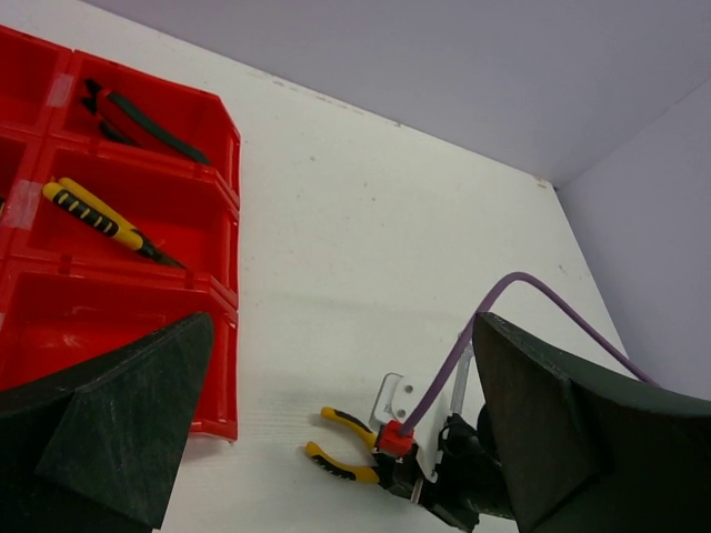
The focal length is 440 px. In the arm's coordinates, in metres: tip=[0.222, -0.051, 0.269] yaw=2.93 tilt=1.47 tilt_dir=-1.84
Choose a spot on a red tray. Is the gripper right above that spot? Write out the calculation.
Red tray: pixel (80, 297)
Spot straight below the gripper: (179, 454)
Offset right in the image ~ -0.104 m
Offset up in the image ~ 0.097 m
Image right, in the arm's axes = (cos(yaw), sin(yaw)) = (cos(2.93), sin(2.93)) = (-0.978, 0.210)
Image up, in the arm's axes = (-sin(yaw), cos(yaw)) = (-0.210, -0.978)
Move = offset right * image right + offset up * image up = -0.104 * (-0.978, 0.210) + 0.097 * (-0.210, -0.978) = (0.081, -0.117) m
Goal = tip + move = (0.222, -0.051) + (0.081, -0.117) = (0.303, -0.168) m
Length of the move = sqrt(0.081**2 + (-0.117)**2) = 0.142 m
Lined up (within 0.02 m)? 0.142 >= 0.02, so no
